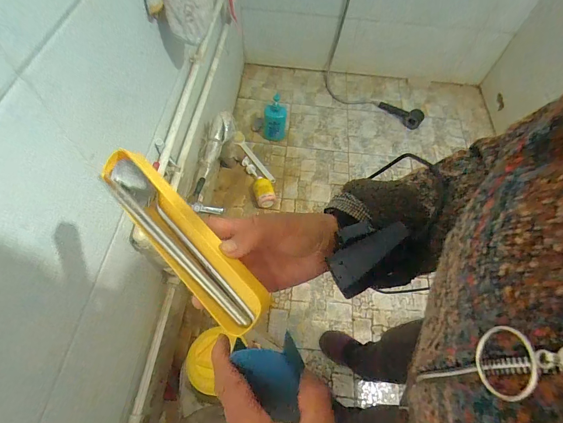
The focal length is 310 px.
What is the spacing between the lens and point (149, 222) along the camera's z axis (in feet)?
0.870

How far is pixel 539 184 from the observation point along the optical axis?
0.141 metres

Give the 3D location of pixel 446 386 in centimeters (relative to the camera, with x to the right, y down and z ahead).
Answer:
(7.8, 8.3, 14.7)

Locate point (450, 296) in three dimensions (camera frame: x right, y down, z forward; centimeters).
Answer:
(9.2, 4.6, 16.8)

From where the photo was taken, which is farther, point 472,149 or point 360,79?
point 360,79

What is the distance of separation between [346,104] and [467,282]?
199.6 cm

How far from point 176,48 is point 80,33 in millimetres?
275

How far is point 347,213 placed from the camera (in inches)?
10.85

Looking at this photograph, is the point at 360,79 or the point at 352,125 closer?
the point at 352,125

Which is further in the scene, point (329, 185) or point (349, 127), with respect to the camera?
point (349, 127)

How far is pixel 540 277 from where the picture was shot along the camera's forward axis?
11.7 centimetres

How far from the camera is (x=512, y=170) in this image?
174 millimetres

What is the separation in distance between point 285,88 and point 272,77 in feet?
0.390

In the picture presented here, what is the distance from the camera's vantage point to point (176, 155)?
0.843 meters

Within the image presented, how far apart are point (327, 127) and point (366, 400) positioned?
1.366 metres

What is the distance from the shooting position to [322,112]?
1.876m

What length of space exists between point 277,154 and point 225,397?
1446mm

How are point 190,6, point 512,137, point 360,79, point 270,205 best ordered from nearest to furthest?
1. point 512,137
2. point 190,6
3. point 270,205
4. point 360,79

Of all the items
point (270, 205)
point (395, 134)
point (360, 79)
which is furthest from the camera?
point (360, 79)

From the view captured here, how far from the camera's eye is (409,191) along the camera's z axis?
0.938 ft

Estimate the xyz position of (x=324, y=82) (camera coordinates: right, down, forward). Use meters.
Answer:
(0.292, -0.881, 2.121)

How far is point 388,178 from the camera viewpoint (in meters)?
1.697

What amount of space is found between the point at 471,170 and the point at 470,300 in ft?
0.597
